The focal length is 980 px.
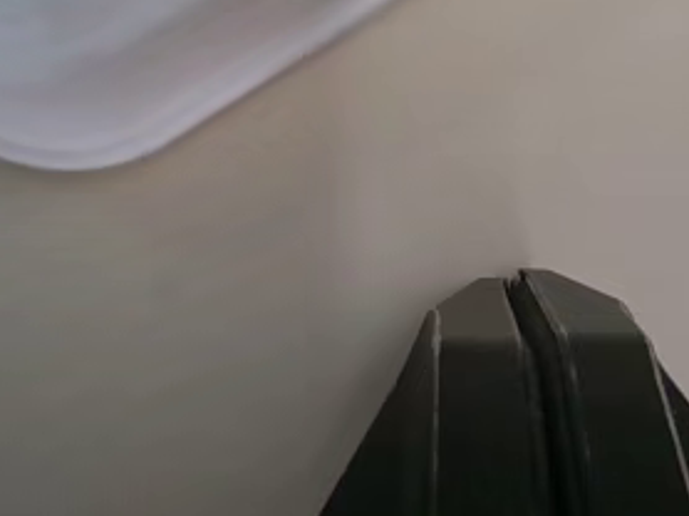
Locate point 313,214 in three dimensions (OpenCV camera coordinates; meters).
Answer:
(-0.003, -0.004, 0.101)

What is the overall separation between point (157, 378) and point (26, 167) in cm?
2.4

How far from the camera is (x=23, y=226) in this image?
9.9 centimetres

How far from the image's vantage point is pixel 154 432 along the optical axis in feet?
0.306

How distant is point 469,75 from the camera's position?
4.15 inches

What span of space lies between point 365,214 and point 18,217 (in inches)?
1.33

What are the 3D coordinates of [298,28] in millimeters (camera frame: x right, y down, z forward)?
(-4, -23, 102)

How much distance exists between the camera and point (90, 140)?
9.6cm

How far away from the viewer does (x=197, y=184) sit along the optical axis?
0.101m

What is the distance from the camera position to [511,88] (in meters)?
0.106

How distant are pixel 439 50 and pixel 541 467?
0.183 feet

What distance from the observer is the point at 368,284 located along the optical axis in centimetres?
9.9

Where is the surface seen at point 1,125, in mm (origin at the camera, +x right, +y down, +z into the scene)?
(-31, -12, 93)

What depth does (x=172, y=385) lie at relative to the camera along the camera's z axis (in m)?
0.095

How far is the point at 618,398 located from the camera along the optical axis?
0.066 metres

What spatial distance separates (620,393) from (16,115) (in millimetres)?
59

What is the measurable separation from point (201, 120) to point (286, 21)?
13mm
